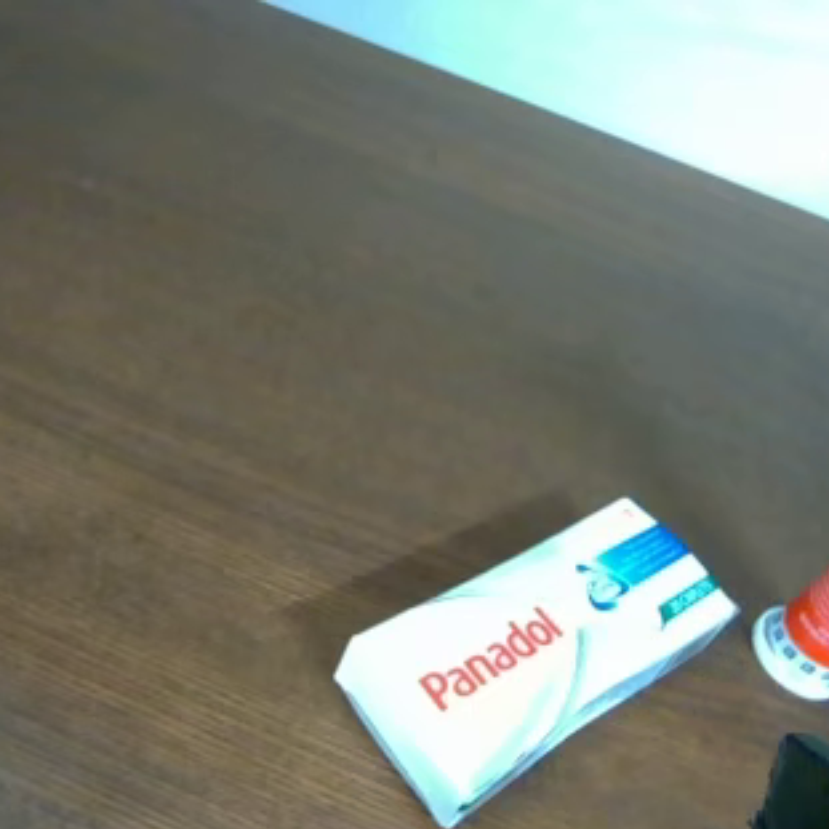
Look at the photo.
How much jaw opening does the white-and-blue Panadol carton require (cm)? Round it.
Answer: 5
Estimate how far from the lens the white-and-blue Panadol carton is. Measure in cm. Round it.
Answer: 23
